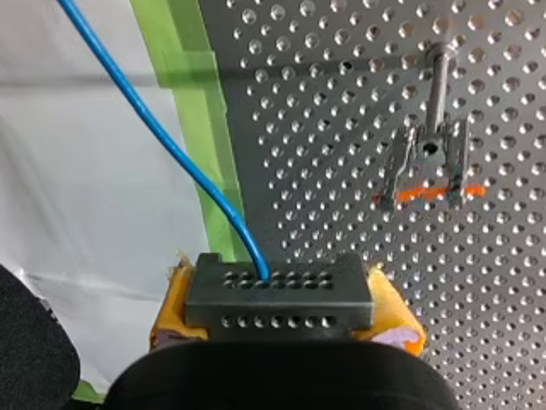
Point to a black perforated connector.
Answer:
(278, 287)

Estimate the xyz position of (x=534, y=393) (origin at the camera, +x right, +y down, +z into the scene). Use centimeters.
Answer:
(23.5, 16.9, 46.0)

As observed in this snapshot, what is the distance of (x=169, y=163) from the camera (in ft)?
1.434

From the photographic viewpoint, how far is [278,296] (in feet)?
0.371

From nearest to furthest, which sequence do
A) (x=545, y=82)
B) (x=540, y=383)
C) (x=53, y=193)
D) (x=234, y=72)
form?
(x=545, y=82)
(x=234, y=72)
(x=540, y=383)
(x=53, y=193)

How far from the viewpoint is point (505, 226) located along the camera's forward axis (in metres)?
0.375

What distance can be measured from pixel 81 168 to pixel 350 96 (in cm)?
26.5

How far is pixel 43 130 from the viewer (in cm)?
46.5

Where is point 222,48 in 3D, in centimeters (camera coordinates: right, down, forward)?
(-3.5, -10.9, 36.2)

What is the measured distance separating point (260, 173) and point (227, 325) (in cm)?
30.3

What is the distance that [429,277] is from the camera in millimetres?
421

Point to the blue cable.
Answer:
(161, 130)

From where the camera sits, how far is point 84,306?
624 mm

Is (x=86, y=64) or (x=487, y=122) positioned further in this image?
(x=86, y=64)

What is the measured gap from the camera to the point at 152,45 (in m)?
0.377

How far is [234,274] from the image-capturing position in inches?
4.80

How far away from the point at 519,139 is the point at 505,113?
1.9cm

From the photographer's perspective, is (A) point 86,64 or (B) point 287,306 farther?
(A) point 86,64

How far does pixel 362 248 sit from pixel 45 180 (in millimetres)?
316
